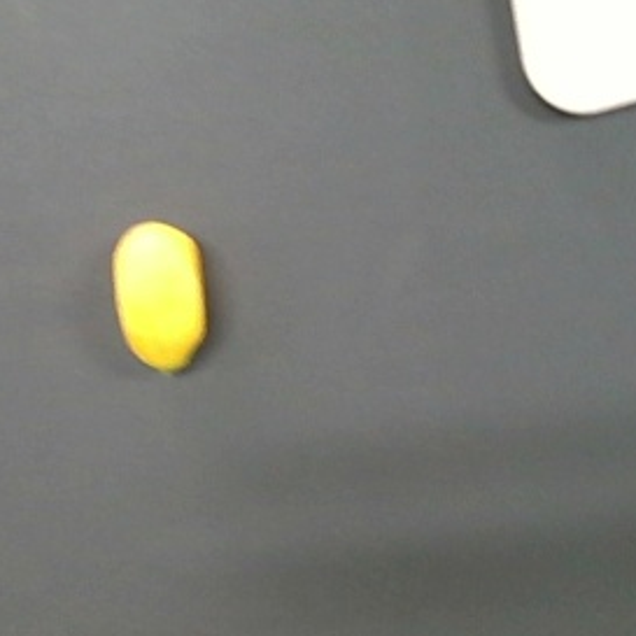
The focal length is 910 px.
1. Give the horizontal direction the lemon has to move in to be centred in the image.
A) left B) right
B
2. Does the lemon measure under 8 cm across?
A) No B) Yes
B
